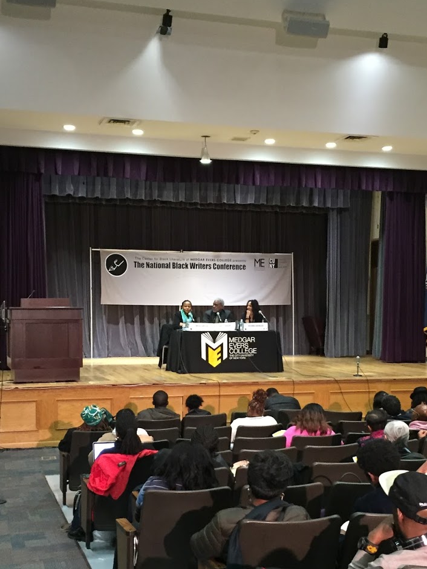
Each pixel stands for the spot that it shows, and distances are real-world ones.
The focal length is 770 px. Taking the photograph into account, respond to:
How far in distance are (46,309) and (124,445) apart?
16.9ft

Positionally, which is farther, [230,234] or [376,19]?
[230,234]

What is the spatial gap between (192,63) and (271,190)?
12.3ft

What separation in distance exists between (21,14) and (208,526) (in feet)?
25.1

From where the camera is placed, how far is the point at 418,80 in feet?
35.7

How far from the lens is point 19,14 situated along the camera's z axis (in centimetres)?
911

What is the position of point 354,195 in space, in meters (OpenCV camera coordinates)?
(2.68, -1.69, 14.79)

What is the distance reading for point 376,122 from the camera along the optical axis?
11311 millimetres

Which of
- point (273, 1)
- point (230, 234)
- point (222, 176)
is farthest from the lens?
point (230, 234)

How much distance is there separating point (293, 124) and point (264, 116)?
46 centimetres

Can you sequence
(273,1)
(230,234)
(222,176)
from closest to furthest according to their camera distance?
(273,1) → (222,176) → (230,234)

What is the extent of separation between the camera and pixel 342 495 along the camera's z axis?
370 cm

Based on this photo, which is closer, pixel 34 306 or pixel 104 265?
pixel 34 306

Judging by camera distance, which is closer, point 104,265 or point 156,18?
point 156,18

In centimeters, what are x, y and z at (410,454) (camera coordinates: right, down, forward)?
(113, 97, 435)

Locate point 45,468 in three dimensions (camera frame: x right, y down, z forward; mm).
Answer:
(-1713, 1877, 7821)

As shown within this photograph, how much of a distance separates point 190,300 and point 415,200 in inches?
173

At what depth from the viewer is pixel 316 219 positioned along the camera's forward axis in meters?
15.9

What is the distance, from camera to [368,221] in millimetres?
15025

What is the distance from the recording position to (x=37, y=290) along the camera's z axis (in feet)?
38.5

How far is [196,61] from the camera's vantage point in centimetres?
1016

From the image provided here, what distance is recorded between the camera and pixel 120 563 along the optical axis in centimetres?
392

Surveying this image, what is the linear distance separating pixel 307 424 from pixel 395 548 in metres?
2.87
